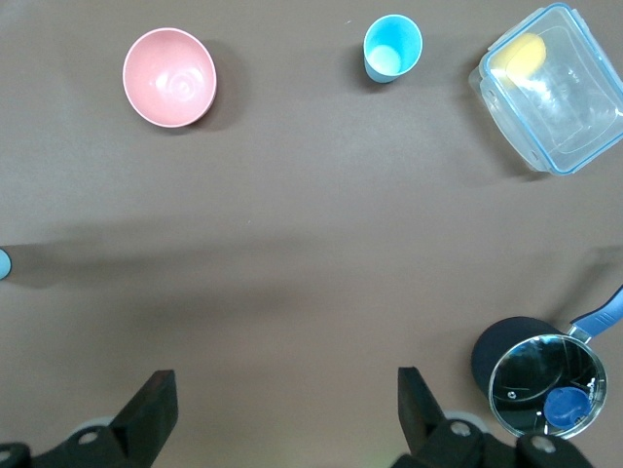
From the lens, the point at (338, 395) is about 65.3 centimetres away.
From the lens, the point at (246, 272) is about 62.2 centimetres away.
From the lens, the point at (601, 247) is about 59.6 centimetres away.
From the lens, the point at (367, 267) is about 61.4 centimetres away.
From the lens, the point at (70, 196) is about 61.1 centimetres away.
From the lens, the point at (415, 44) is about 51.7 centimetres away.
